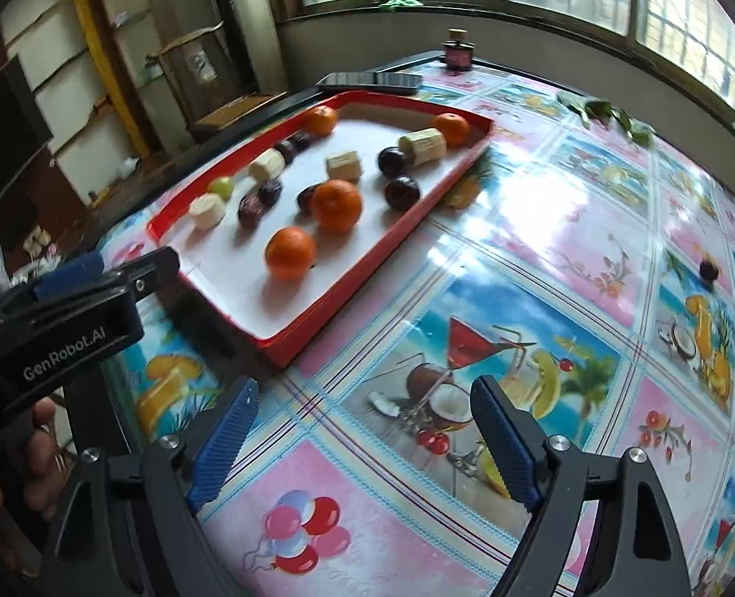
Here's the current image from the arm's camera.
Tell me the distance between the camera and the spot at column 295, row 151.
29.7 cm

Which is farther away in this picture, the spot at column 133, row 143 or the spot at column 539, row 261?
The spot at column 133, row 143

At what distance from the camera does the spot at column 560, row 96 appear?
36.9 cm

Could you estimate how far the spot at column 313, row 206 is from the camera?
20.5 cm

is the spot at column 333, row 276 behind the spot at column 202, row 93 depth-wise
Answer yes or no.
No

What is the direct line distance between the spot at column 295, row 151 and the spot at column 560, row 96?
46.0 cm

